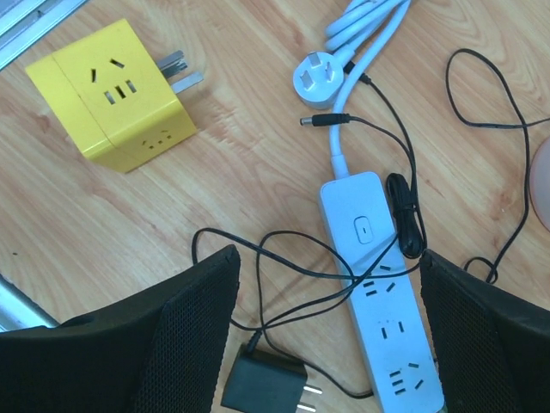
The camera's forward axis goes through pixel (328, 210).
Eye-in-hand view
Give the coordinates of the black plug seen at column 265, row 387 relative to where the fingertips meet when the gripper is closed, in cm, camera axes x right, y forward, z up.
(-4.1, 9.0, -9.6)

Give the vector from the gripper fingertips to the white power strip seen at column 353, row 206 in cm, in the camera frame with x right, y forward, z up.
(1.8, 10.4, 2.1)

